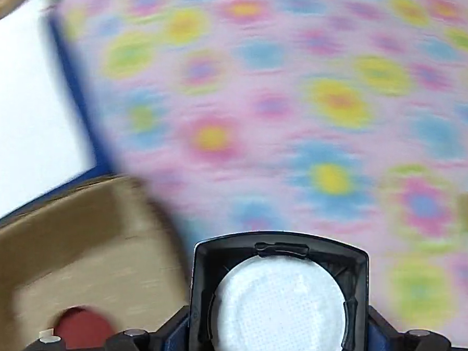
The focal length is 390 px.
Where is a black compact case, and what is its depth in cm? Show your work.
Pixel: (217, 256)
Edges: (190, 316), (366, 325)
Apparent size = sqrt((366 - 190)^2 + (325 - 316)^2) = 176 px
Physical size ≈ 6.0 cm
Distance from the camera = focal length * physical size / apparent size = 390 * 6.0 / 176 = 13.3 cm
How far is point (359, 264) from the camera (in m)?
0.132
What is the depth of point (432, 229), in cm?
28.9
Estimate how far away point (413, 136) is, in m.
0.319
